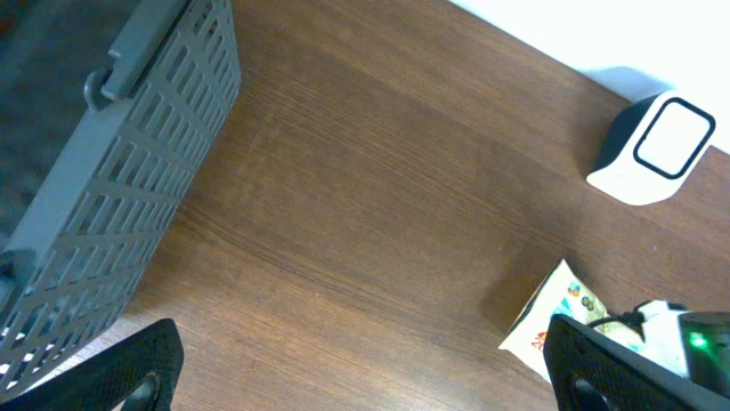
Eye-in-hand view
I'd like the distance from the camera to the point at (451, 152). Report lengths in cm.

Depth: 48.6 cm.

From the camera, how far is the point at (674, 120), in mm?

441 mm or so.

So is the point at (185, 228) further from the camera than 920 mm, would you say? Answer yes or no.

No

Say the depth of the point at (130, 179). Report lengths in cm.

Roughly 26.1 cm from the viewpoint.

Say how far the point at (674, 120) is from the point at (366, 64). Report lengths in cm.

Somewhere around 38.2 cm.

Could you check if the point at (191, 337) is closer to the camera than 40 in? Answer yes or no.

Yes

